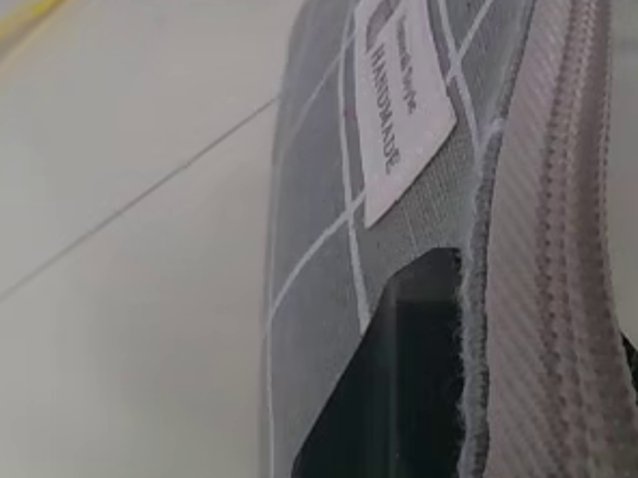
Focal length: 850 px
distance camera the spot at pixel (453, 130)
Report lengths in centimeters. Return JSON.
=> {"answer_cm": 11}
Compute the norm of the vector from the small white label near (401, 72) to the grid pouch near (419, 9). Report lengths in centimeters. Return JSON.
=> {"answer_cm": 1}
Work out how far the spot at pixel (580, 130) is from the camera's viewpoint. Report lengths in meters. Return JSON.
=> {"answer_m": 0.08}
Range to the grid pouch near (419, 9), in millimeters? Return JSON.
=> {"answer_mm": 131}
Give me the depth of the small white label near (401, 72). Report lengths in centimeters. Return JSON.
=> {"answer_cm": 13}
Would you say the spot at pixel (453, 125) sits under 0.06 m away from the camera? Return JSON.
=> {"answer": false}
